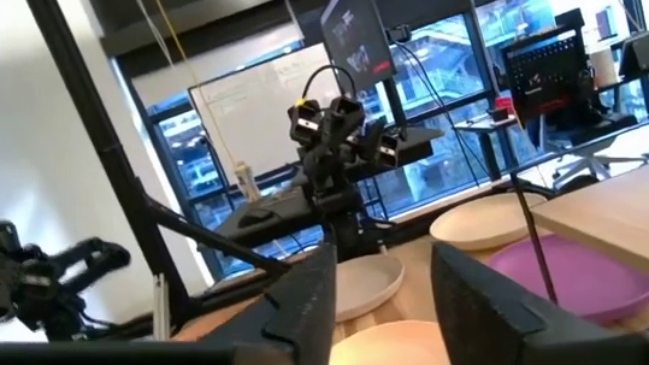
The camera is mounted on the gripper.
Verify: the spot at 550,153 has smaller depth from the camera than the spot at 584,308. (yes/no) No.
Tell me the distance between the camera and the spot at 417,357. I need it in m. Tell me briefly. About 0.42m.
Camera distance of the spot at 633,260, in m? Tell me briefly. I'd estimate 0.20m.
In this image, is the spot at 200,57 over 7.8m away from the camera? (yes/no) No.
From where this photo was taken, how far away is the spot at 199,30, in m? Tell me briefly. The depth is 3.67m.
